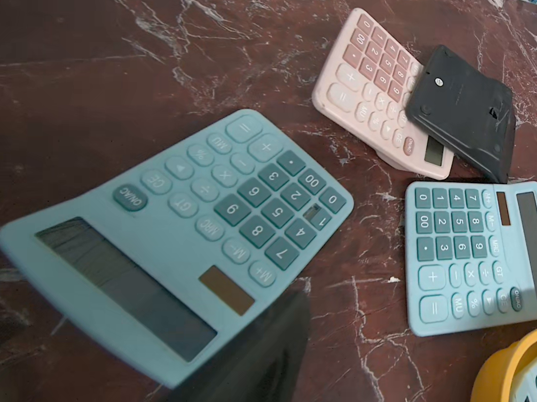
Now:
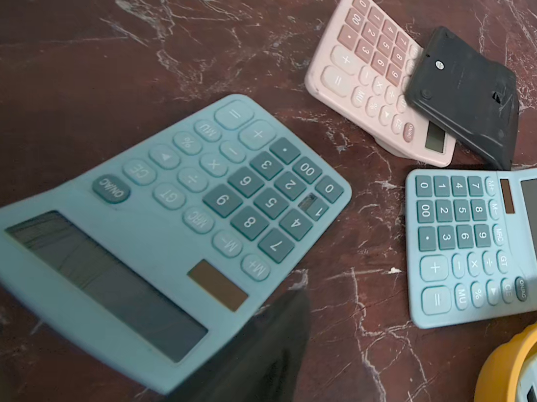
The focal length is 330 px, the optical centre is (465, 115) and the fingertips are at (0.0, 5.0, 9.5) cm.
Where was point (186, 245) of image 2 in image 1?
[198, 251]
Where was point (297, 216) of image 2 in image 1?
[302, 226]
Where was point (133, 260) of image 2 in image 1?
[149, 264]
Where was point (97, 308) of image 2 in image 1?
[116, 307]
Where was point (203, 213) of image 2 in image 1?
[214, 221]
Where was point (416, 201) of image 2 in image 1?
[415, 212]
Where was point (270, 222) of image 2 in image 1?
[277, 230]
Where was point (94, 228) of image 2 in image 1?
[114, 234]
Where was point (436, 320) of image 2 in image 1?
[433, 328]
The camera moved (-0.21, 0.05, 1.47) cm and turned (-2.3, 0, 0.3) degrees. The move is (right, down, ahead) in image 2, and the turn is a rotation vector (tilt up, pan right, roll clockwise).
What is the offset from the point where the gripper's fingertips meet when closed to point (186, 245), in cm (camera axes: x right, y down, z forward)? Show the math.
In image 1: (198, 251)
Lens distortion: small
Corrected for the turn = (198, 251) rotated by (2.3, 0, -0.3) degrees = (203, 237)
Shift in x = 203 - 186 = 17 px
Pixels from centre = 203 - 465 = -262 px
Depth = (focal length * move right - pixels from centre * move ahead) / shift = (330 * (-0.21) - (-262) * 1.47) / 17 = (-69.3 - (-385.14)) / 17 = 315.84 / 17 = 18.6 cm
Right of the camera ~ -15.8 cm
Down from the camera ~ 6.9 cm
From the fingertips = (right, down, depth) - fingertips = (-15.8, 6.9, 18.6) - (0.0, 5.0, 9.5) = (-15.8, 1.9, 9.1) cm
Between the fingers? no
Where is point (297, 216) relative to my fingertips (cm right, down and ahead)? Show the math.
In image 1: (302, 226)
Lens distortion: small
Corrected for the turn = (302, 226) rotated by (2.3, 0, -0.3) degrees = (305, 212)
Shift in x = 305 - 297 = 8 px, too small to triangulate
Depth ~ 23.3 cm
Right of the camera ~ -11.9 cm
Down from the camera ~ 6.7 cm
From the fingertips = (right, down, depth) - fingertips = (-11.9, 6.7, 23.3) - (0.0, 5.0, 9.5) = (-11.9, 1.7, 13.8) cm
Between the fingers? no
